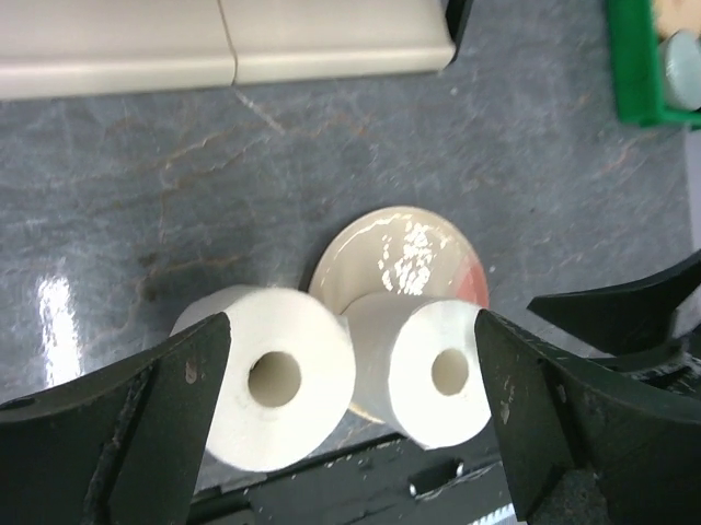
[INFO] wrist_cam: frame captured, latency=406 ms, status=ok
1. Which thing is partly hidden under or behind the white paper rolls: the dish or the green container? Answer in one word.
Dish
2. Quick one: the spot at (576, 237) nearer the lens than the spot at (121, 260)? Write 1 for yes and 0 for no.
0
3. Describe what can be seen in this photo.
Two white paper rolls and a shiny cream-coloured round dish with a reddish patch are on a dark grey, marbled surface. Part of a green container with items in it shows at the top right, and a smooth cream-coloured object runs along the top left. Black gripper parts appear along the bottom and right.
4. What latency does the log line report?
The log line reports a latency of 406 ms.
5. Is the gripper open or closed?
It is open.
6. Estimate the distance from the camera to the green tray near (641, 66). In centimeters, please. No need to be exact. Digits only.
58
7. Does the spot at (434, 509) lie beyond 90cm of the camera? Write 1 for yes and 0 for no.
0
